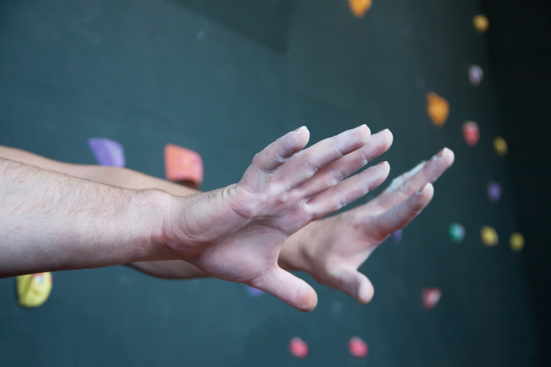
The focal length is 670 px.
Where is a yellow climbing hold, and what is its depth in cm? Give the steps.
Location: (33, 289)
Edges: (18, 301), (51, 275)
Size in the image = sqrt((51 - 18)**2 + (301 - 275)**2) = 42 px
Actual size ~ 9.6 cm
Distance from the camera = focal length * actual size / size in the image = 670 * 9.6 / 42 = 153.1 cm
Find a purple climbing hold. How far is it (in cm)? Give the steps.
Location: (107, 152)
Edges: (88, 140), (124, 162)
Size in the image = sqrt((124 - 88)**2 + (162 - 140)**2) = 42 px
Actual size ~ 11.0 cm
Distance from the camera = focal length * actual size / size in the image = 670 * 11.0 / 42 = 175.5 cm
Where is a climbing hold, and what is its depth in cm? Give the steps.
Location: (183, 166)
Edges: (164, 146), (200, 185)
Size in the image = sqrt((200 - 164)**2 + (185 - 146)**2) = 53 px
Actual size ~ 14.9 cm
Distance from the camera = focal length * actual size / size in the image = 670 * 14.9 / 53 = 188.4 cm
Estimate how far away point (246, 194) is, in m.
1.10
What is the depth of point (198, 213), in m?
1.12
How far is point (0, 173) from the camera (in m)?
1.12
